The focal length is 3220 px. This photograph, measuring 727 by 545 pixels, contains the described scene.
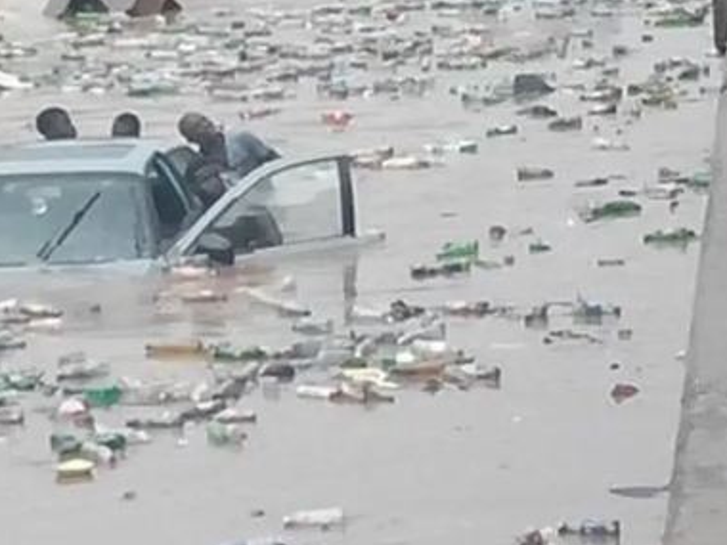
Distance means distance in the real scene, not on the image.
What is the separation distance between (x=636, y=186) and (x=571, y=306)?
3952 millimetres

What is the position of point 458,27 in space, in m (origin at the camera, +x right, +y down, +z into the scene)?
(0.86, -2.22, 29.28)

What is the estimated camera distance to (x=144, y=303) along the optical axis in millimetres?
17047

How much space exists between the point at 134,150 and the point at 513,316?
222 centimetres

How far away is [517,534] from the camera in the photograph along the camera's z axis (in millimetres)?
12468

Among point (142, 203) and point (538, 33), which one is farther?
point (538, 33)

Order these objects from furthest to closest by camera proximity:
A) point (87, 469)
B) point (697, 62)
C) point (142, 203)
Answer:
1. point (697, 62)
2. point (142, 203)
3. point (87, 469)

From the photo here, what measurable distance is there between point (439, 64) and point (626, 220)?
710cm

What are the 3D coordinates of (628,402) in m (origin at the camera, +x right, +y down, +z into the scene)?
(1.23, 0.60, 15.03)

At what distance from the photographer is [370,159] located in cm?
2244

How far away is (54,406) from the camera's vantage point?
1511 centimetres

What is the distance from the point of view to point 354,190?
20886 mm

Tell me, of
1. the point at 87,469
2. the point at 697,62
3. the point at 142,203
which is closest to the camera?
the point at 87,469

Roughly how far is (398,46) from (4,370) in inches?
512

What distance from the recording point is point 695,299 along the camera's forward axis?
13.3 feet

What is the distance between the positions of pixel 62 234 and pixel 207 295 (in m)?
0.96

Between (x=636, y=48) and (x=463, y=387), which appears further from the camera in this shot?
(x=636, y=48)

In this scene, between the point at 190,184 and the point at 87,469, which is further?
the point at 190,184

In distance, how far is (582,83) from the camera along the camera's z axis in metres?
26.0

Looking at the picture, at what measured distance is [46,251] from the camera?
17.5 m

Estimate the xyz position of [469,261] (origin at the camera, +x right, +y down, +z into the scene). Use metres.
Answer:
(0.62, -0.07, 18.82)

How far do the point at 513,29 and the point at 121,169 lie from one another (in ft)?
40.0

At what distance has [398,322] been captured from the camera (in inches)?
670
